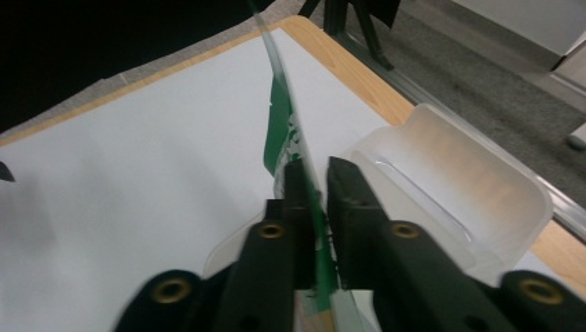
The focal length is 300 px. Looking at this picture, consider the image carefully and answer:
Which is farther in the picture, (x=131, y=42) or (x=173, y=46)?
(x=173, y=46)

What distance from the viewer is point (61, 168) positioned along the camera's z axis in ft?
1.134

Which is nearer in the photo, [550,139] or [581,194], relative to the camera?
[581,194]

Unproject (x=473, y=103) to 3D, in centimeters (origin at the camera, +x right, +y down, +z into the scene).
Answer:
(76.0, -26.3, 125.4)

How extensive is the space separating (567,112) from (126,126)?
157.4cm

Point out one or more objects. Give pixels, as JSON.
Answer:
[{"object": "clear tray", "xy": [476, 187]}]

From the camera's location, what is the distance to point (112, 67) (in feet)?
3.772

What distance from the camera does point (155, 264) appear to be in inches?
11.24

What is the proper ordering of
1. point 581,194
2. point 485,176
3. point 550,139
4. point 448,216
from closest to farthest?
1. point 485,176
2. point 448,216
3. point 581,194
4. point 550,139

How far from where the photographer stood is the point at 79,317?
26.4 centimetres

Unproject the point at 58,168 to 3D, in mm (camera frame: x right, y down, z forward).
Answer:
(-271, 3, 346)

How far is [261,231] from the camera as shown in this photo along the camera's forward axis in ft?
0.232

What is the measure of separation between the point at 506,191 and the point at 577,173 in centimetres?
119.0

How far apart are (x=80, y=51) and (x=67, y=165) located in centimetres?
92.0

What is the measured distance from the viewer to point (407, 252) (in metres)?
0.061

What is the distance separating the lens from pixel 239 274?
57mm

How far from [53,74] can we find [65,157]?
93.3 cm

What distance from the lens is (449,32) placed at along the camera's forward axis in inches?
58.59
